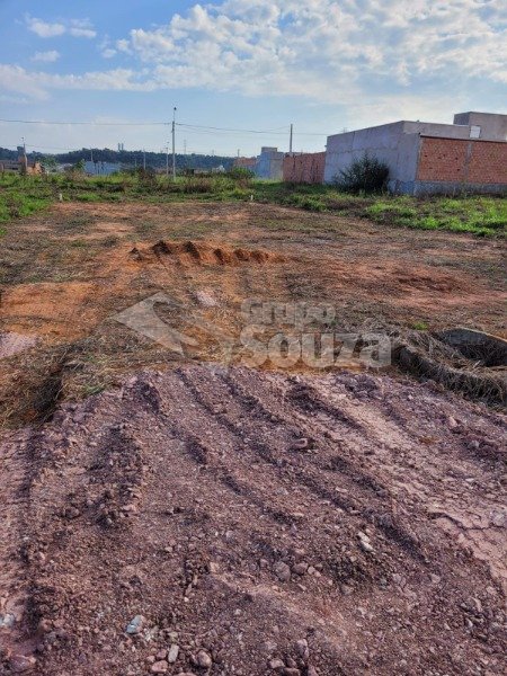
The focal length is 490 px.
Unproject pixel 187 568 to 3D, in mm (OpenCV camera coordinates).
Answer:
(-270, 945, 2016)

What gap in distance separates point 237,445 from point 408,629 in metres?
1.38

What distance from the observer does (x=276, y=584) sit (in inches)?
77.0

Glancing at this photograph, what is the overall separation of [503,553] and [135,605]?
159cm

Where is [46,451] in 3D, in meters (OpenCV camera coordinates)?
(-1.21, 0.66, 2.87)

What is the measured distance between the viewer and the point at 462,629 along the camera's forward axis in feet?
5.96

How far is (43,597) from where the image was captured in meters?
1.88

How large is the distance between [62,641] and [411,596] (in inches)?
51.6

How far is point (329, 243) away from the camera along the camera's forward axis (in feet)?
35.2

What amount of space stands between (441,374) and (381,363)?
0.52 m

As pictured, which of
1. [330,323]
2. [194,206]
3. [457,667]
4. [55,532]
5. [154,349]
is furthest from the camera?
[194,206]

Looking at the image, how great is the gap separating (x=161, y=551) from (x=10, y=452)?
136 cm

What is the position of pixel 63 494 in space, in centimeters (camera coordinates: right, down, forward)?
(-97, 79, 250)

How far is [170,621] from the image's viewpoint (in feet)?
5.90

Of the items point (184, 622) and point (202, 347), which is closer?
point (184, 622)

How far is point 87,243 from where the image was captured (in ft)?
33.1

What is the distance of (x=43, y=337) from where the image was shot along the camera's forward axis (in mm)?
4844

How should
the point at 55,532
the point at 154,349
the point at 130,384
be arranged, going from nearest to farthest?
the point at 55,532
the point at 130,384
the point at 154,349

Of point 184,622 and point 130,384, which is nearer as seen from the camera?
point 184,622

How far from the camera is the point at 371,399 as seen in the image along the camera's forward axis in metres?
3.54

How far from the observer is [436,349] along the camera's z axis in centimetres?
439

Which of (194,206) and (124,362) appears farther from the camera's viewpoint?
(194,206)

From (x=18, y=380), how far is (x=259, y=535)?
2.60m
